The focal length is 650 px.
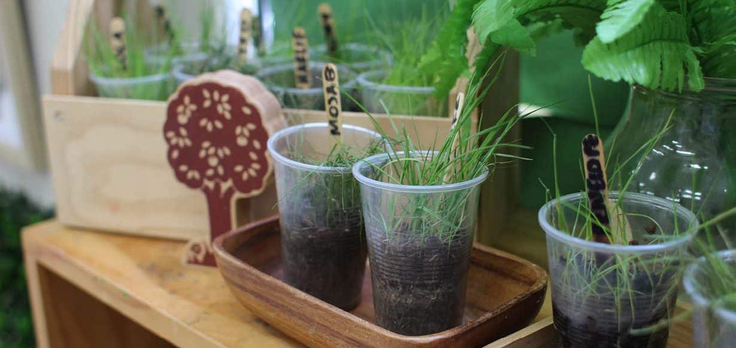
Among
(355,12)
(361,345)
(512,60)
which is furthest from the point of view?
(355,12)

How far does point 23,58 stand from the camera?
1.63 m

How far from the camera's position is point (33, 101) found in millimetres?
1658

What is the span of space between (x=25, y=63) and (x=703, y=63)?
5.23ft

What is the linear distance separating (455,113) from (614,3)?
0.54 ft

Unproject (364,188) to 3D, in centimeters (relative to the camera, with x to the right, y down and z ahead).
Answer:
(0, 1, 53)

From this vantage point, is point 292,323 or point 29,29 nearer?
point 292,323

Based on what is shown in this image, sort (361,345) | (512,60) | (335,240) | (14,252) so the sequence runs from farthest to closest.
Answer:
(14,252)
(512,60)
(335,240)
(361,345)

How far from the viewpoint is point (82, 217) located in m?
0.91

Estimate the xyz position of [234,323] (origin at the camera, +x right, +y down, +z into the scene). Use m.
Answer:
(-0.13, 0.15, 0.65)

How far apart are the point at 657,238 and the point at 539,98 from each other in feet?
1.58

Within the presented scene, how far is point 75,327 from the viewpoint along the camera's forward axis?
3.08 feet

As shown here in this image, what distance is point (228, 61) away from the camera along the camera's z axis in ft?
2.94

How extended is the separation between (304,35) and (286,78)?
112mm

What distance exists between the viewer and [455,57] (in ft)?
1.85

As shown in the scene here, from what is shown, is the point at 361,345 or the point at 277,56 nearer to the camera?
the point at 361,345

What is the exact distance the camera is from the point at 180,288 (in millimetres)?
742

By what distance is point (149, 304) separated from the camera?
706mm

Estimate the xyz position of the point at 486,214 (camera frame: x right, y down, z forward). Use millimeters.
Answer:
(136, 47, 751)

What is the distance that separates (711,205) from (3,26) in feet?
5.28

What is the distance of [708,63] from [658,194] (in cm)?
12

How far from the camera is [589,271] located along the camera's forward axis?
1.47 ft

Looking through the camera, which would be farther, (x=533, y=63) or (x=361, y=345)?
(x=533, y=63)
